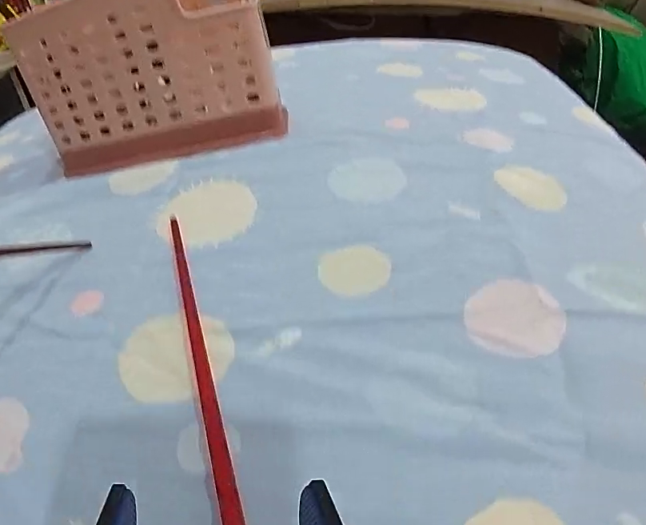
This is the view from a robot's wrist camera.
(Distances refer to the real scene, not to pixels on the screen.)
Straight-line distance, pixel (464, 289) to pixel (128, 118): 26.4 cm.
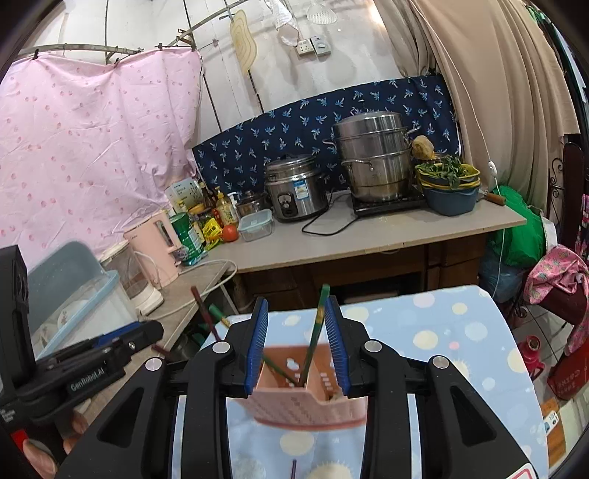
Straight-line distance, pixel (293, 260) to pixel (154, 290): 47.9 cm.
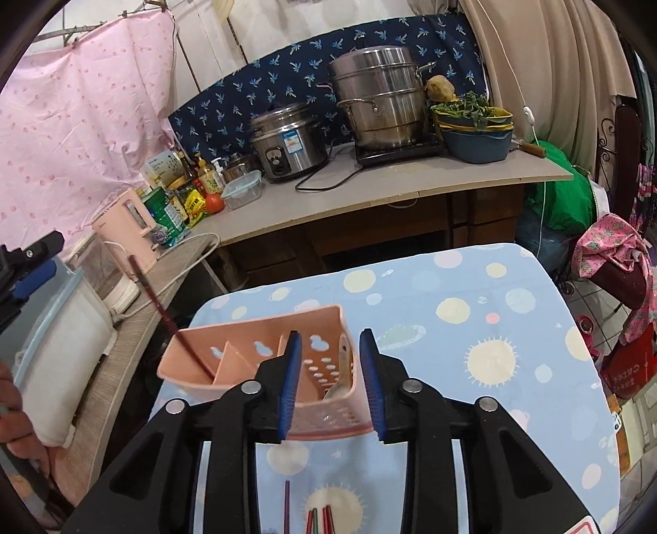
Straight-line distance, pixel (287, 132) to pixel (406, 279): 64.0 cm.
